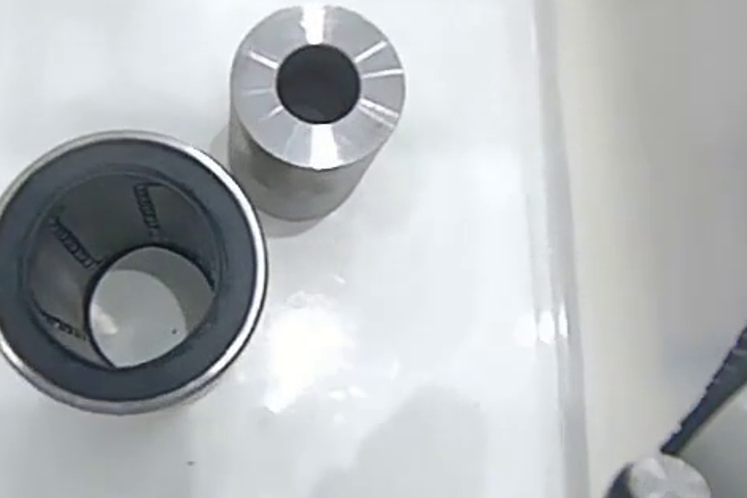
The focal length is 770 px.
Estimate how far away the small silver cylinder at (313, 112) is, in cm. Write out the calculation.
Physical span ≈ 3.6 cm
Edges: (231, 110), (399, 115)
Span in the image = √((399 − 231)² + (115 − 110)²) = 168 px
Distance from the camera = focal length × physical span / span in the image = 770 × 3.6 / 168 = 16.5 cm
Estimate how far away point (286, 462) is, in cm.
20.0
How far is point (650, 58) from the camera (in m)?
0.183
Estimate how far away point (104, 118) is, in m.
0.211
